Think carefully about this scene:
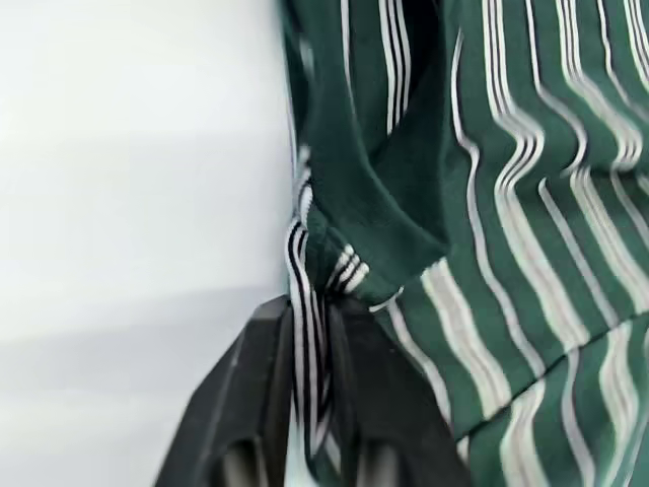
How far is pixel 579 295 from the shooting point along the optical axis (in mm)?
130

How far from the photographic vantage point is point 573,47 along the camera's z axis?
5.50 inches

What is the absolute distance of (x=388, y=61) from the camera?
0.108 m

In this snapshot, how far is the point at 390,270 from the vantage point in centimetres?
9.5

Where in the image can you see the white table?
[133,152]

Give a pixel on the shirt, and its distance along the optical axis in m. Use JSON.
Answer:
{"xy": [507, 203], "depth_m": 0.127}

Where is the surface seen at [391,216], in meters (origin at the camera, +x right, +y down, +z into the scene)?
(0.021, -0.015, 0.095)

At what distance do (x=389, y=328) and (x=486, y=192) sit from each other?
6.8 cm

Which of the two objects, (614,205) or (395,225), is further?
(614,205)

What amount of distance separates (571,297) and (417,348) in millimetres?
78

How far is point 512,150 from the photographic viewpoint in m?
0.124

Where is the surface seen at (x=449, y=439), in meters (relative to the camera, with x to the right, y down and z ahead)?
(0.022, 0.031, 0.054)

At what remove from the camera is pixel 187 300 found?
98 mm

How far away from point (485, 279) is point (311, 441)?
8.6cm

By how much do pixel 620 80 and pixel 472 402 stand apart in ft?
0.556

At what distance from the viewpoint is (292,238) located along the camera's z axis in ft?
0.288

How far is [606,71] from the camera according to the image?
0.144 metres

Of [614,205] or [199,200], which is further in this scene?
[614,205]
